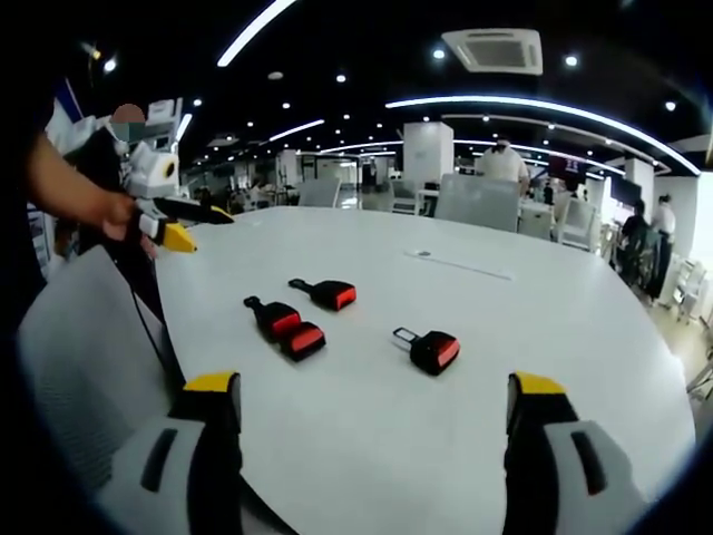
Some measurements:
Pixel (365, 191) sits 5902 mm from the camera.
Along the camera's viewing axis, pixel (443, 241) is 769 mm out.
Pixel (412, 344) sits 274 mm from the camera.
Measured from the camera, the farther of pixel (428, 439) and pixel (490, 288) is pixel (490, 288).
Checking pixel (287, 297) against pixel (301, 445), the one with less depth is pixel (301, 445).
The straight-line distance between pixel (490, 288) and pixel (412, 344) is 280 mm.
